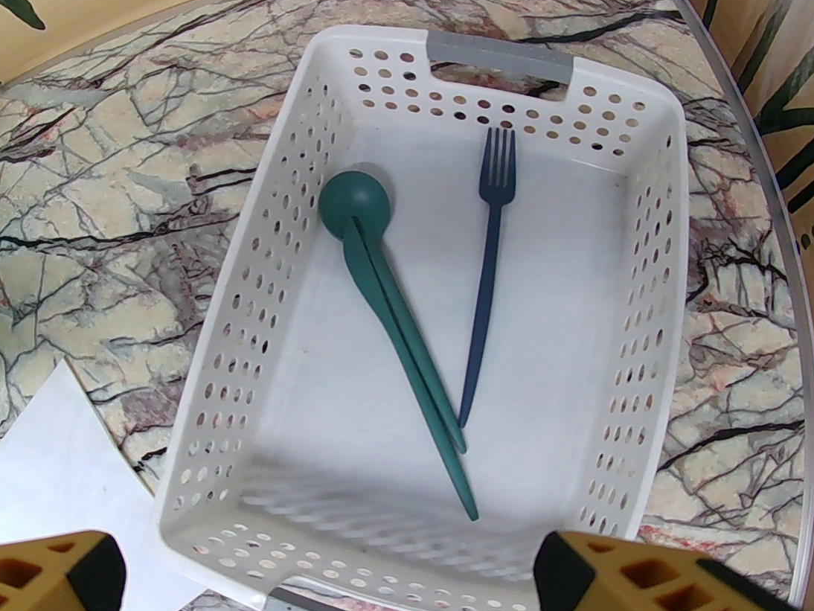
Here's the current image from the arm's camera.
(1) Is the gripper positioned right of where the dark blue fork @ column 489, row 257 is? Format: JSON
Solution: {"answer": false}
(2) So in this frame, is the dark green spoon @ column 381, row 294 off to the left or the right of the gripper? Format: JSON
Solution: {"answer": "right"}
(3) Please say whether the white perforated basket @ column 262, row 316 appears left or right of the dark blue fork @ column 489, row 257 in the photo. Format: JSON
Solution: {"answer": "left"}
(4) i'm wondering: would 0.1 meters forward leave the fingertips short of the dark blue fork @ column 489, row 257? Format: JSON
Solution: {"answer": true}
